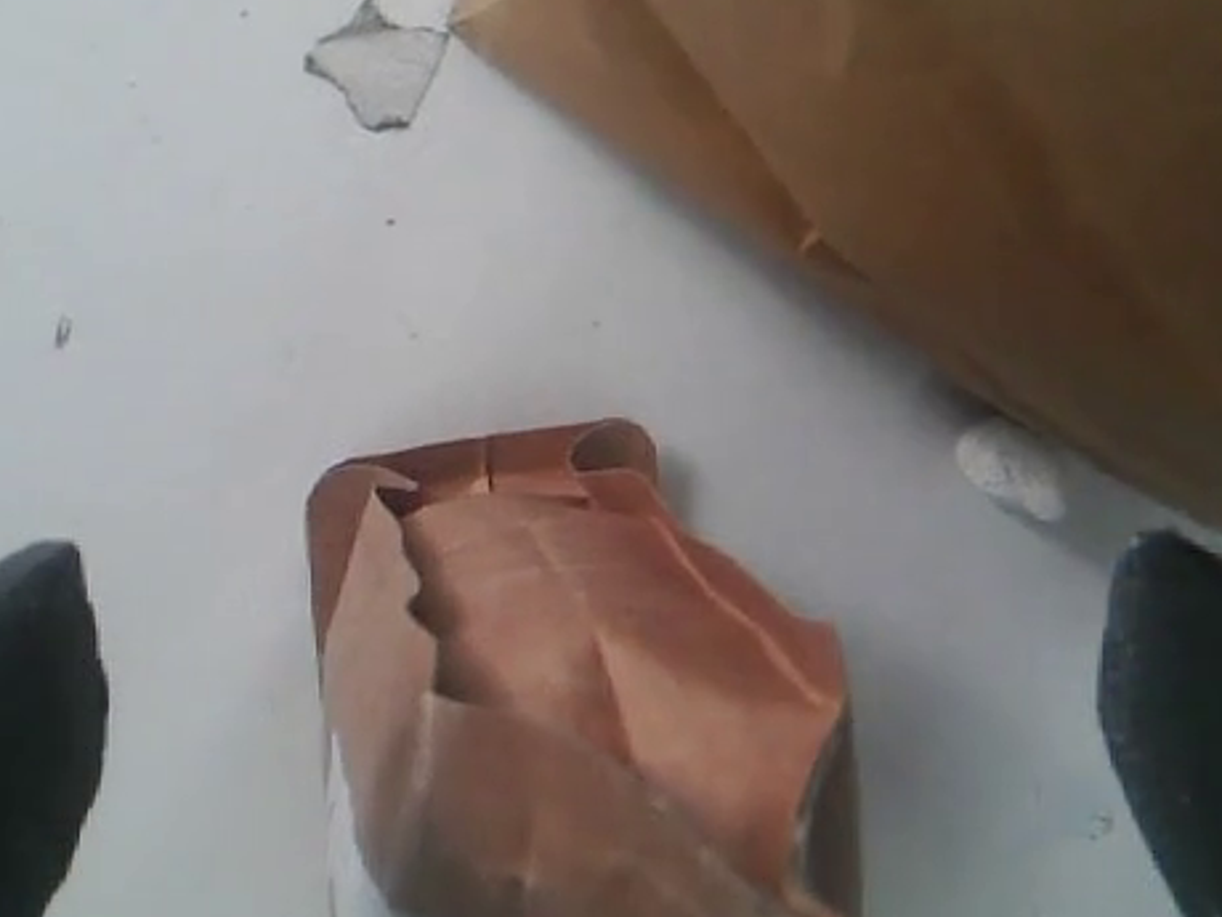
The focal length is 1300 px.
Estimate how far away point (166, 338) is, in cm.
22.2
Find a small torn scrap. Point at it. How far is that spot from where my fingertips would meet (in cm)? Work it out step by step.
Where the fingertips would meet: at (607, 630), depth: about 12.0 cm
Small torn scrap: at (383, 62), depth: about 22.9 cm
Forward = object depth - fingertip depth = 22.9 - 12.0 = 10.9 cm
Right of the fingertips: about -3.8 cm
Down from the fingertips: about -7.0 cm
Straight-line distance = sqrt(forward^2 + right^2 + down^2) = sqrt(10.9^2 + (-3.8)^2 + (-7.0)^2) = 13.5 cm
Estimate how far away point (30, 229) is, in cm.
21.4
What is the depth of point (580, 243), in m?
0.243
